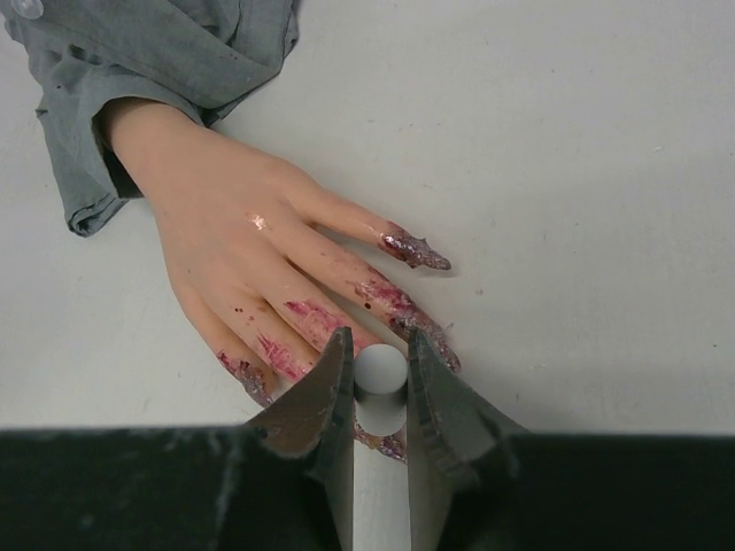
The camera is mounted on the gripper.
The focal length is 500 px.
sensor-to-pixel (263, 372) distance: 20.5cm
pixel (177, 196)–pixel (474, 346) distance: 14.4cm
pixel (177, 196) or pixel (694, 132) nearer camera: pixel (694, 132)
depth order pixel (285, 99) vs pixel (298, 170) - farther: pixel (285, 99)
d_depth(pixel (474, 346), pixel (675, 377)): 3.5cm
